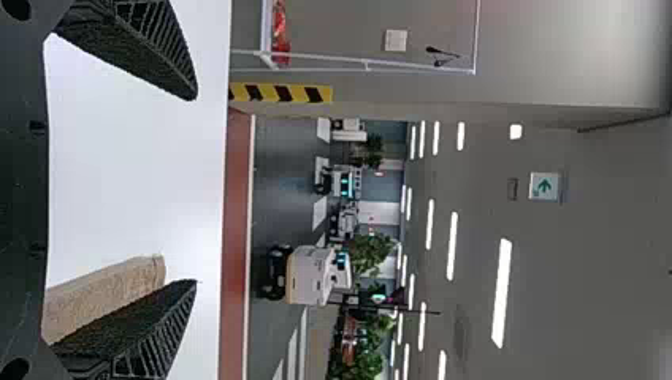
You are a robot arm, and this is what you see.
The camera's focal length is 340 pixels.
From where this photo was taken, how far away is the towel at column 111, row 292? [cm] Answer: Around 33.9 cm.
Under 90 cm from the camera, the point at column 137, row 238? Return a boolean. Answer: true
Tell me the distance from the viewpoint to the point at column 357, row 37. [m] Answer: 2.051 m from the camera.
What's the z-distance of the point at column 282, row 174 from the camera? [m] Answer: The camera is 4.277 m from the point at column 282, row 174.
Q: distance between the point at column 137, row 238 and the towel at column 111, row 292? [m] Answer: My estimate is 0.062 m.
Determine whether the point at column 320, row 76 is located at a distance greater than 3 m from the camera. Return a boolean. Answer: false
